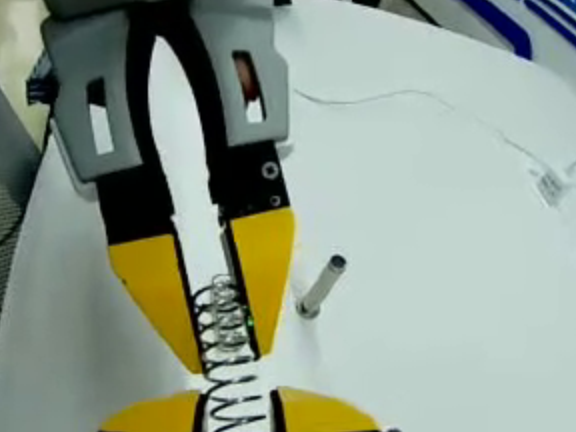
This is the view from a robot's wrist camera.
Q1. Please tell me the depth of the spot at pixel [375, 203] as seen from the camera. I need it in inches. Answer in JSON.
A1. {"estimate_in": 15.2}

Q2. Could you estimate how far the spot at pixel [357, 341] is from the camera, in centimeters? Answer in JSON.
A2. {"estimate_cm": 28.7}

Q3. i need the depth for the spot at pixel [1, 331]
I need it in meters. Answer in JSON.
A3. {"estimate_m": 0.212}

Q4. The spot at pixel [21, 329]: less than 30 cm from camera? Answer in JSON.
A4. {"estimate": true}

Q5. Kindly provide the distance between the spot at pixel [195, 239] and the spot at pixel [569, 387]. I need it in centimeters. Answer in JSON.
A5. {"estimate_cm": 35.9}

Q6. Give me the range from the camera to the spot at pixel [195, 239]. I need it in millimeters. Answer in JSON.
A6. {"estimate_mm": 305}

